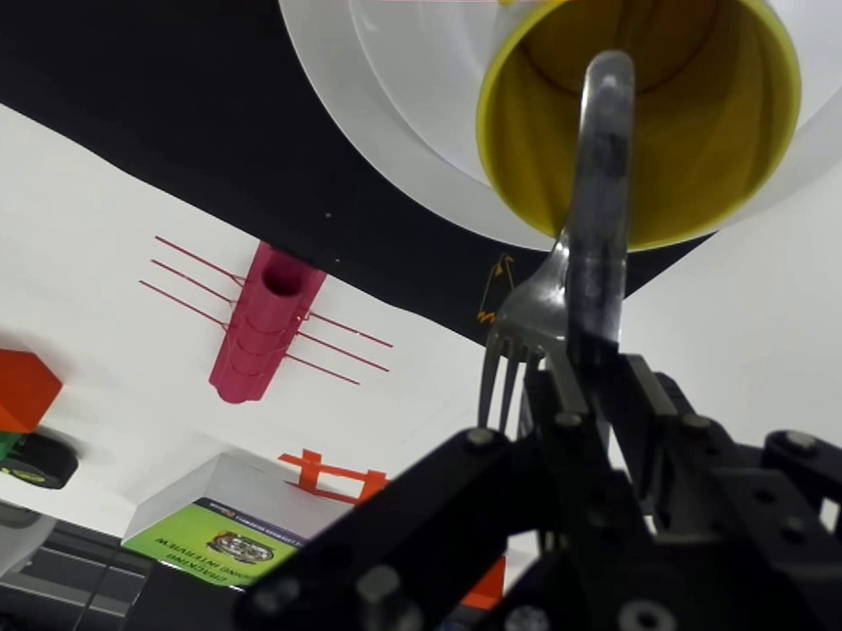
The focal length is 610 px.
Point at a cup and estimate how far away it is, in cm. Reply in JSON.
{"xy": [704, 151], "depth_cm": 19.7}
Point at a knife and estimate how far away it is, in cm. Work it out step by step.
Pixel: (604, 179)
Endpoints: (588, 361), (607, 51)
Apparent span = sqrt((607 - 588)^2 + (361 - 51)^2) = 311 px
Real span: about 8.0 cm
Distance from the camera = focal length * real span / apparent span = 610 * 8.0 / 311 = 15.7 cm
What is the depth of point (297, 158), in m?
0.317
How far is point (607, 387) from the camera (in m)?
0.164
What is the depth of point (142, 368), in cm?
50.7
